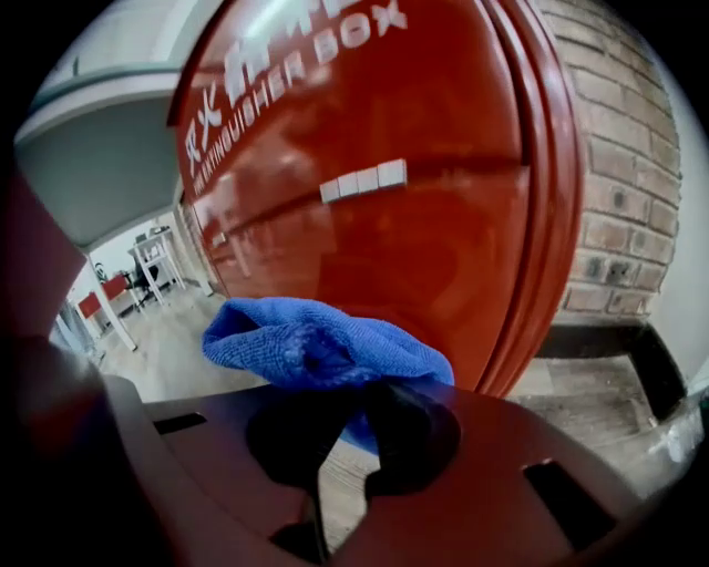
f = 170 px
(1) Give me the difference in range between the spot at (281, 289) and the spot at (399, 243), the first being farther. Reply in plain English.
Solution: That's about 0.058m.
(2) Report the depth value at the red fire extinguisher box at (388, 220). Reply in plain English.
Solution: Looks like 0.060m.
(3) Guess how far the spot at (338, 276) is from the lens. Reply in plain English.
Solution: About 0.086m.
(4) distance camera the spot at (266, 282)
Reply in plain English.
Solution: Looks like 0.128m.
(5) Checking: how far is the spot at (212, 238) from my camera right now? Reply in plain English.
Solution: About 0.150m from the camera.
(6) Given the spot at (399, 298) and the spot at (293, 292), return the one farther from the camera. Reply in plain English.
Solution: The spot at (293, 292), by depth.
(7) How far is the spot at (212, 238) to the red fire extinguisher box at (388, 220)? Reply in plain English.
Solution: ~0.198m
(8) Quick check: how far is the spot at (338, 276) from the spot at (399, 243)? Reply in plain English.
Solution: The distance is about 0.037m.
